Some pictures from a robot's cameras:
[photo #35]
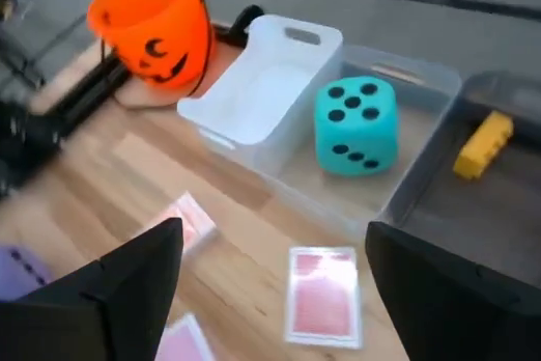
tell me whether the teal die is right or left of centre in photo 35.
Right
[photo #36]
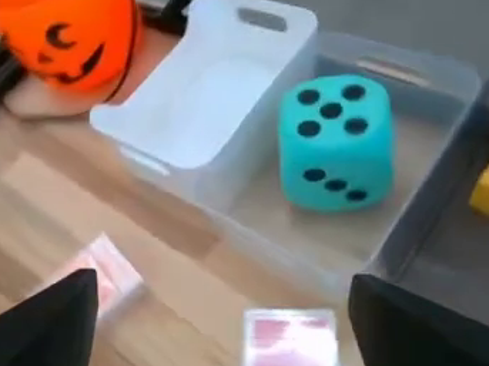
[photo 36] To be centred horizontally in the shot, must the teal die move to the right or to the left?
Left
